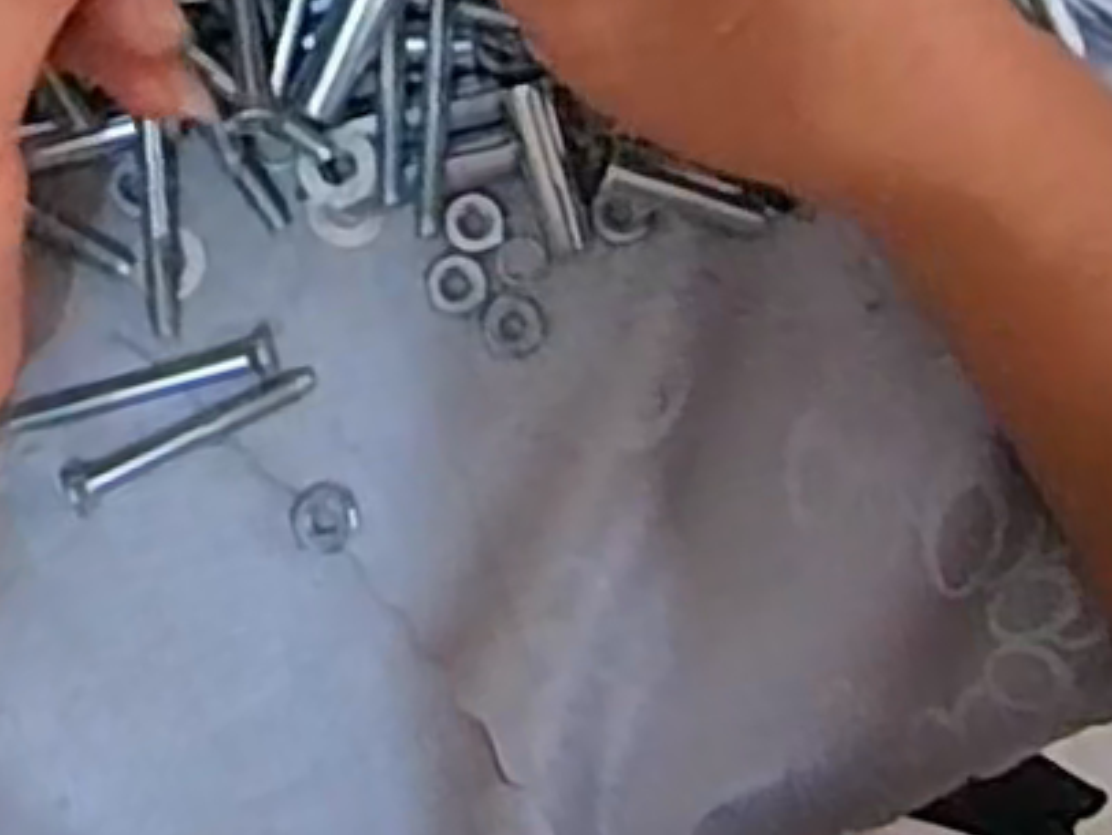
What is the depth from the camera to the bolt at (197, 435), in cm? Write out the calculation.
Opposite edges: (67, 497), (312, 367)
Real span parallel to the image plane ≈ 5.9 cm
Span in pixels = √((312 − 67)² + (497 − 367)²) = 277 px
Focal length ≈ 1690 px
Depth = focal length × real span ÷ span in pixels = 1690 × 5.9 ÷ 277 = 36.0 cm
